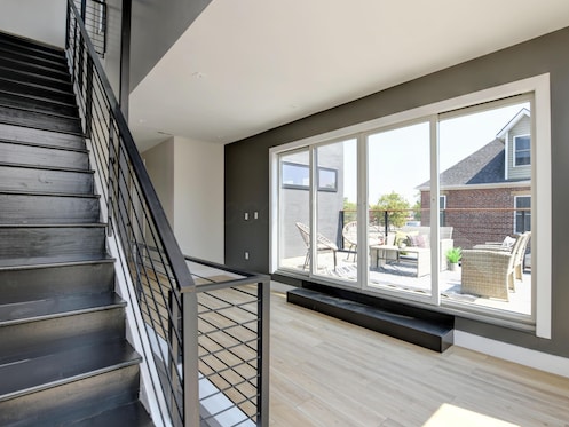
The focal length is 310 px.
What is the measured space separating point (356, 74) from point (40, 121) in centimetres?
263

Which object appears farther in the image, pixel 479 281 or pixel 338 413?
pixel 479 281

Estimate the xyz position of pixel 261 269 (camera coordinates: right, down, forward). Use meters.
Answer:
(-0.36, 0.91, 5.04)

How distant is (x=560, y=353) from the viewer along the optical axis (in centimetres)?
218

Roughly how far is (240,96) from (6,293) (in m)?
2.74

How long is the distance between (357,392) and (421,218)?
70.6 inches

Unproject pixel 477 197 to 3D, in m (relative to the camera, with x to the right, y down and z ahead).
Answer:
(1.74, -0.14, 2.74)

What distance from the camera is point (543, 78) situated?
226 cm

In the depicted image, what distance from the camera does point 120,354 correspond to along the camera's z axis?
1.37 metres

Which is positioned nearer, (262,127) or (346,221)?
(346,221)

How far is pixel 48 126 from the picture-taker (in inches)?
93.9

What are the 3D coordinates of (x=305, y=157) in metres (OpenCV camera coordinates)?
(0.31, -0.81, 4.50)

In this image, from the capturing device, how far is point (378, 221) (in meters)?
3.50

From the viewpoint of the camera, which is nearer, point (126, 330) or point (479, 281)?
point (126, 330)

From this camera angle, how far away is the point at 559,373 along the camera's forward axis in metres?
2.17

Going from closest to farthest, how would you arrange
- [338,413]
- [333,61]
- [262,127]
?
[338,413]
[333,61]
[262,127]

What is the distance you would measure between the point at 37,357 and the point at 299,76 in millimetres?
2748

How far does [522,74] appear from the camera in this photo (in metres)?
2.36

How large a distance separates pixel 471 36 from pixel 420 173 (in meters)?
1.24

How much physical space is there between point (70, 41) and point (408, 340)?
16.8ft

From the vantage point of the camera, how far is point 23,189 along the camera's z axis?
6.27ft

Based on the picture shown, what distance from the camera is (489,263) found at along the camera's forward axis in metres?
2.69

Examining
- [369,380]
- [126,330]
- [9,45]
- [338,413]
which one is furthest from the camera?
[9,45]
